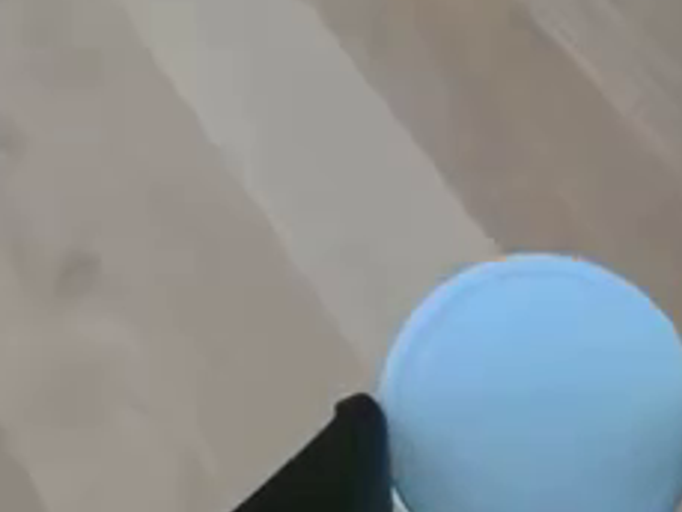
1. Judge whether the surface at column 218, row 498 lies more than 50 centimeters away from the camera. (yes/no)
No
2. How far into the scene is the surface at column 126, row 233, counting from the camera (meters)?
About 0.288 meters from the camera.
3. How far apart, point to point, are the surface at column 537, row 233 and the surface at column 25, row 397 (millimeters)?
The distance is about 152 millimeters.
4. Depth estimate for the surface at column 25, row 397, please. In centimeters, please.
I'd estimate 28.4 centimeters.
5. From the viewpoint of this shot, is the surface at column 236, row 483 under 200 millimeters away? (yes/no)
No
